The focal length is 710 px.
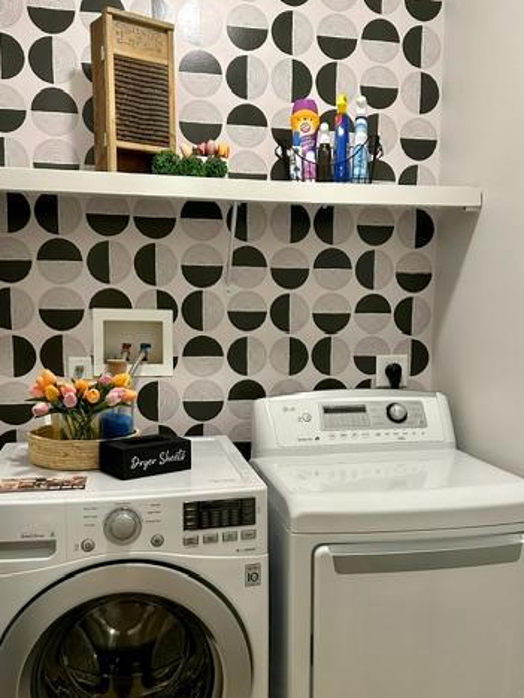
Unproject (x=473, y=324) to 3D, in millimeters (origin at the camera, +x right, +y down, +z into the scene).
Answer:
(663, -76, 2204)

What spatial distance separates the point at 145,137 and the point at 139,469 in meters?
0.93

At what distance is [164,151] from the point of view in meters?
2.02

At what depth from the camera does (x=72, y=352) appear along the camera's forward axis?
2.25 metres

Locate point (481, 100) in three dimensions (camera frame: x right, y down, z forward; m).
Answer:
(0.67, -0.75, 2.17)

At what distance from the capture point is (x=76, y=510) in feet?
5.12

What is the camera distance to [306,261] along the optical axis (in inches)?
94.5

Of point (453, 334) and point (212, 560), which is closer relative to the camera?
point (212, 560)

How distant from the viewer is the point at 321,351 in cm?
242

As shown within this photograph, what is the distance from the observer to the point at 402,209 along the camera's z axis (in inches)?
96.1

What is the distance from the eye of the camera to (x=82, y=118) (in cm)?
221

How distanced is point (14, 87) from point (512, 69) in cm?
144

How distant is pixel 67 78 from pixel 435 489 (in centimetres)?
161

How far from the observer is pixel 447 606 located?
1.67 meters

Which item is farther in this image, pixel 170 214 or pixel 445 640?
pixel 170 214

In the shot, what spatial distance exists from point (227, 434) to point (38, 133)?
1.10m

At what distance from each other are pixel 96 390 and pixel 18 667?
2.26 feet

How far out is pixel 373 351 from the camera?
2465mm

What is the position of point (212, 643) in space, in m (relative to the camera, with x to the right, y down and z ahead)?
(-0.12, 0.69, 1.63)

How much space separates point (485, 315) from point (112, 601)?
1331mm

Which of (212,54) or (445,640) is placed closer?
(445,640)
